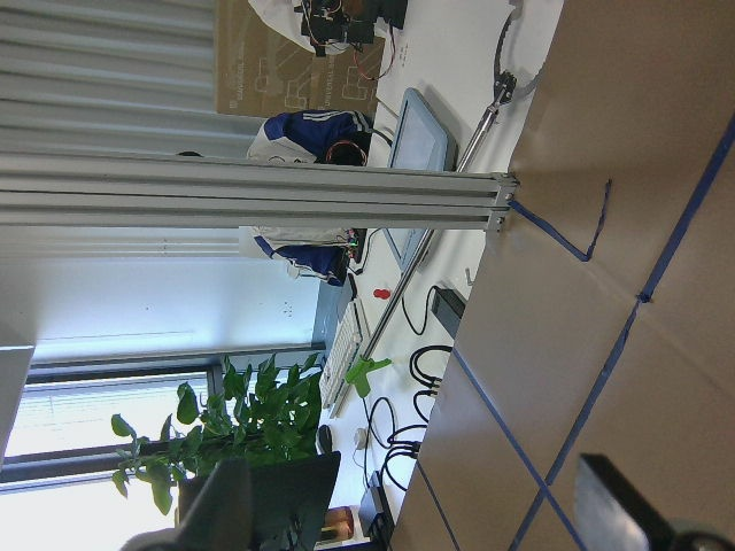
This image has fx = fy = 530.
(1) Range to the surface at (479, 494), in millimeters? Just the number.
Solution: 713
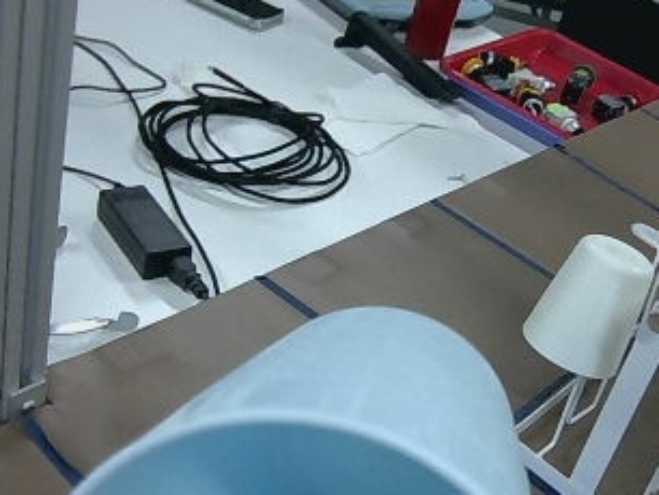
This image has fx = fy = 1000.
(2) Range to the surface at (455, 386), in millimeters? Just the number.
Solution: 176
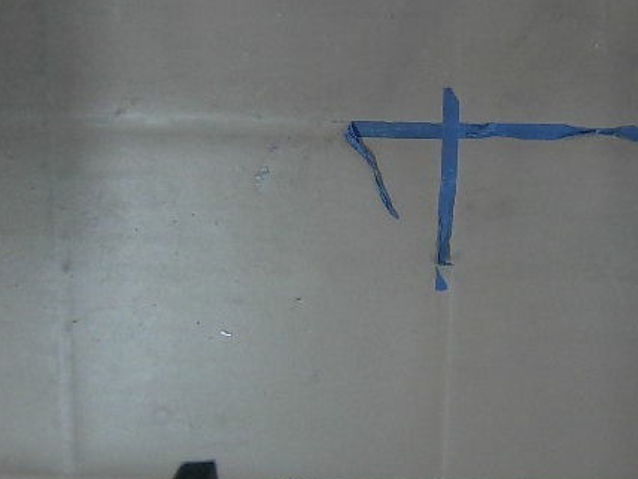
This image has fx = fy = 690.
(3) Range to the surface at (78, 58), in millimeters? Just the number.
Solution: 442
